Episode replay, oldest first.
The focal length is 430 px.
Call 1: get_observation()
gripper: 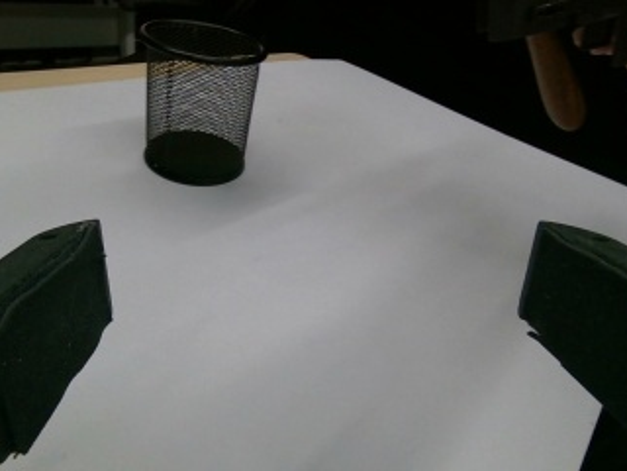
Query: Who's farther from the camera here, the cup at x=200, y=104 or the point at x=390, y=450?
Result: cup at x=200, y=104
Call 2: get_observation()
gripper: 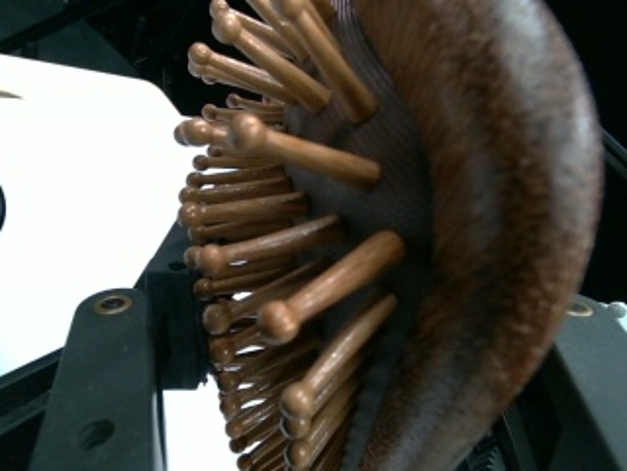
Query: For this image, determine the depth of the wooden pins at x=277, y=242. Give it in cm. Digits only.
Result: 7.2
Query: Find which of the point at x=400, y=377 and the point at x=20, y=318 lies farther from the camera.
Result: point at x=20, y=318
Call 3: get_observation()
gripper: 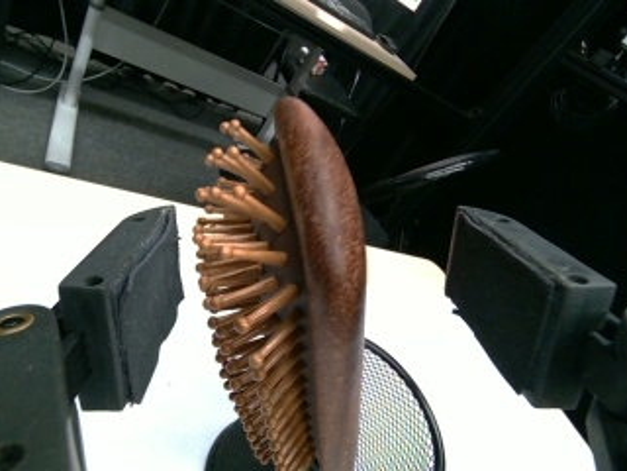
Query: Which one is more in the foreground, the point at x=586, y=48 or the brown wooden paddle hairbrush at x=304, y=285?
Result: brown wooden paddle hairbrush at x=304, y=285
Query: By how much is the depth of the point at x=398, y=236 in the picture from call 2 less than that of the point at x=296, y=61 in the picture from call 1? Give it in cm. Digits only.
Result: 58.9
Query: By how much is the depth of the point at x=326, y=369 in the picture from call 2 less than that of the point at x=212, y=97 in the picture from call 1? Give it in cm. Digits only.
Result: 22.7
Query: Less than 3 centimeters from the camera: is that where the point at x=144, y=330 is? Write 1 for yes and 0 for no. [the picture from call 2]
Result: 0
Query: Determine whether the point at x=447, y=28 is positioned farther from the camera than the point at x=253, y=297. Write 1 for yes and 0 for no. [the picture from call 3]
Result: 1
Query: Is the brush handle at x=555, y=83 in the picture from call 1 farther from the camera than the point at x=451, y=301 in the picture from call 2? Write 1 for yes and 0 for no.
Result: 1
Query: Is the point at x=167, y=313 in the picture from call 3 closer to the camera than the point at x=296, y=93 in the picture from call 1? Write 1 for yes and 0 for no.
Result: 1
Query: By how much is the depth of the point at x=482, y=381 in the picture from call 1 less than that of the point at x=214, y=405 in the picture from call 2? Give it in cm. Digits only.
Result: 8.0
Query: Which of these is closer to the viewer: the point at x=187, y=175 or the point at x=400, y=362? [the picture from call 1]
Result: point at x=400, y=362
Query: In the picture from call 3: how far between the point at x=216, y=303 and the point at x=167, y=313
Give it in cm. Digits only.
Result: 1.8
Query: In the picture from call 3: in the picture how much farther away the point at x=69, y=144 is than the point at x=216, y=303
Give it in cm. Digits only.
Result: 120.9
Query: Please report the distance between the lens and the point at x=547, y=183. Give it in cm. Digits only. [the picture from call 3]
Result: 122.2
